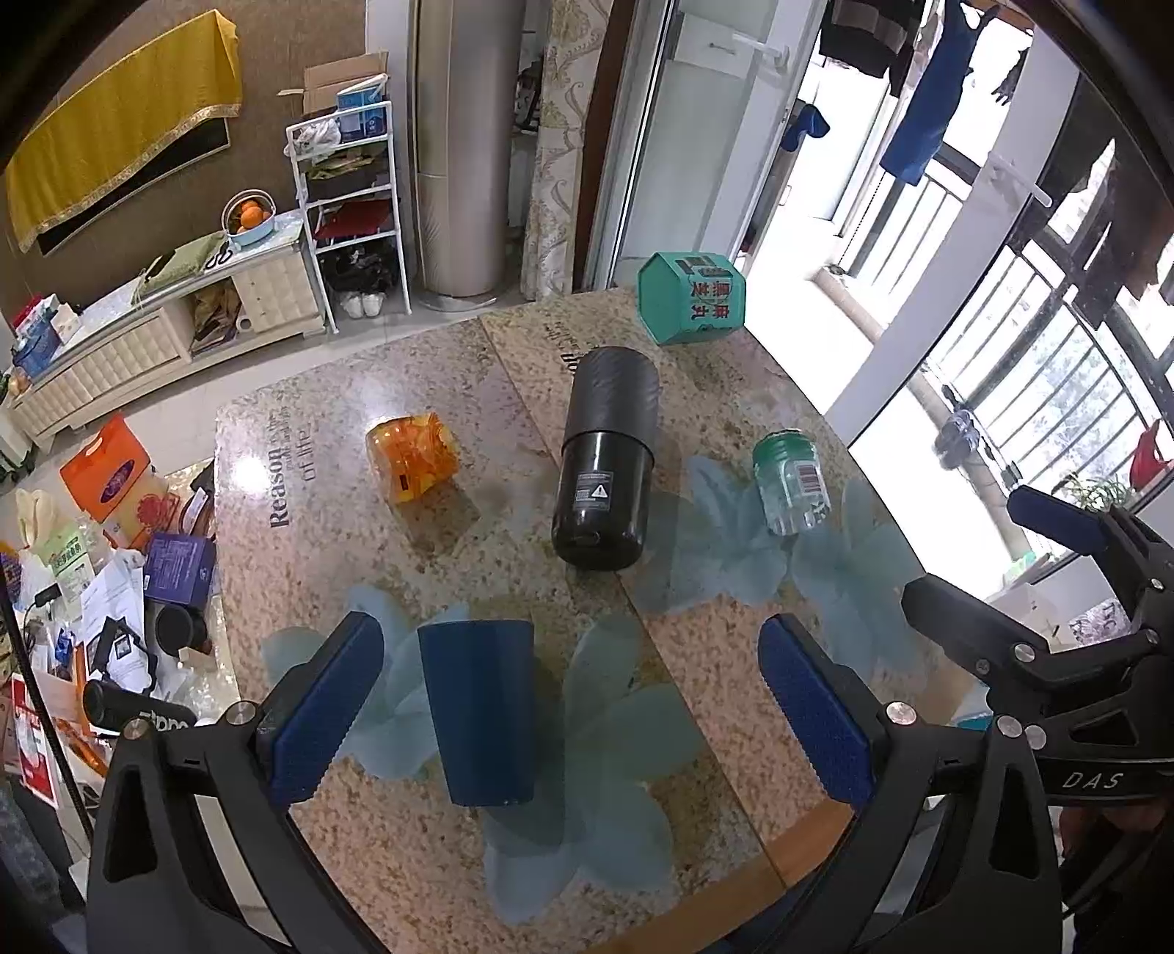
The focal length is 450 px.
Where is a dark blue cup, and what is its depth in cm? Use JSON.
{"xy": [478, 664], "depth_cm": 23.4}
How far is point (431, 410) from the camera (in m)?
0.402
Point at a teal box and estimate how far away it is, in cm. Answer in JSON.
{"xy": [690, 296], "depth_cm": 41.6}
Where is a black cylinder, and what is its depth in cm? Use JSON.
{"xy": [601, 508], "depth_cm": 29.6}
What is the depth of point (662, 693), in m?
0.300
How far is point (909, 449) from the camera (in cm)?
160.2
